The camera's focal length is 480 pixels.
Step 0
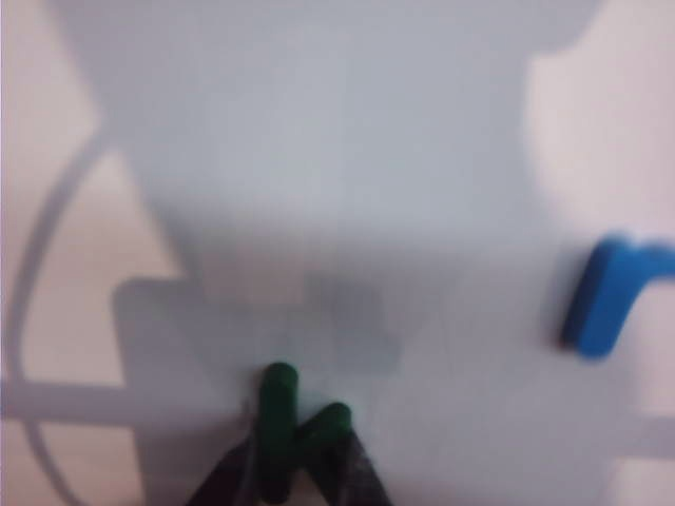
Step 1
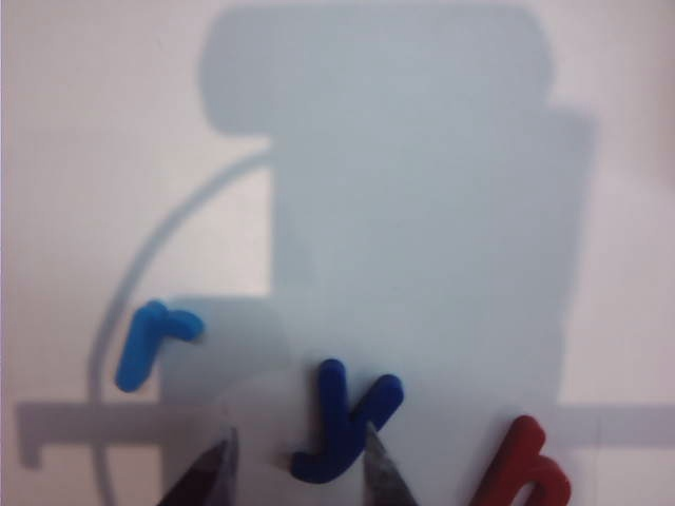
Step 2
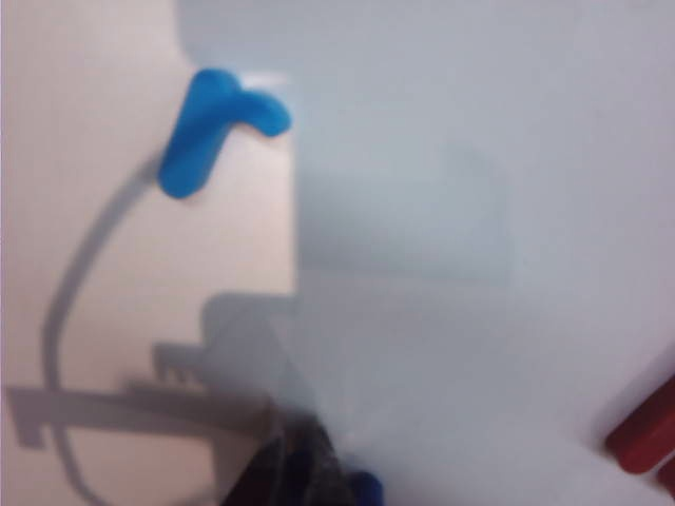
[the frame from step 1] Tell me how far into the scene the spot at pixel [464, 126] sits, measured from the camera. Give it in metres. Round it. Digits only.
0.12
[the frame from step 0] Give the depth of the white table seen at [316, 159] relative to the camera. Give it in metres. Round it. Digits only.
0.08
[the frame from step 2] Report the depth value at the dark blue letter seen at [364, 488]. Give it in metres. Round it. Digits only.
0.10
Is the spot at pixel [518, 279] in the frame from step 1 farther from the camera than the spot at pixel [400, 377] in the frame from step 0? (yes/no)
Yes
